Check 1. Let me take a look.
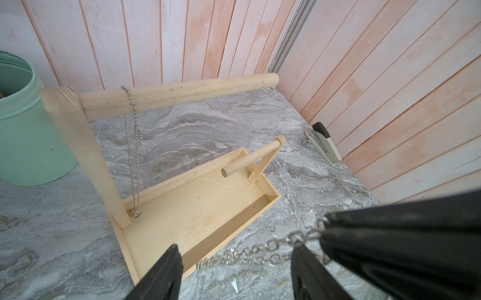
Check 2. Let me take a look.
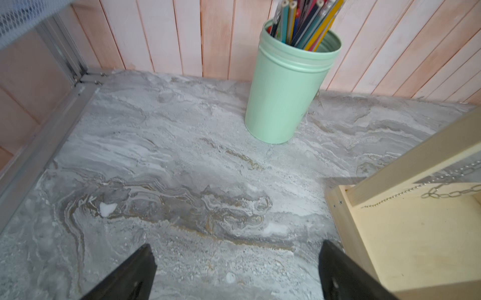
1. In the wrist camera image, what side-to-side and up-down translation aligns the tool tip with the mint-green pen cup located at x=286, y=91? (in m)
right 0.068 metres and up 0.056 metres
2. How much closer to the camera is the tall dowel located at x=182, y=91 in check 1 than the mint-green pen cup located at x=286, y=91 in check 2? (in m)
0.076 metres
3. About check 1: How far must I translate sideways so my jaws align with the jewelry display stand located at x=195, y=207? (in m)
left 0.083 metres
